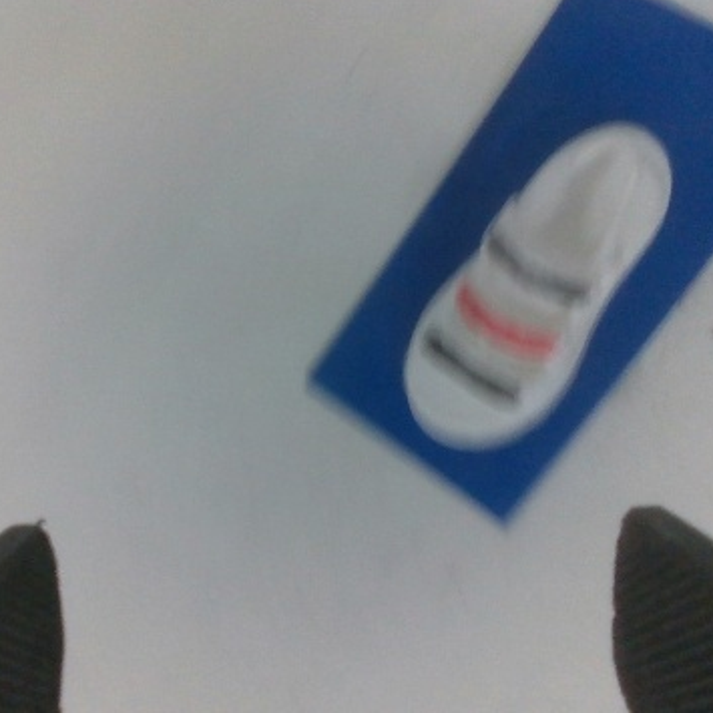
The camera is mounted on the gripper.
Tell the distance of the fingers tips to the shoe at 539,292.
20.0 cm.
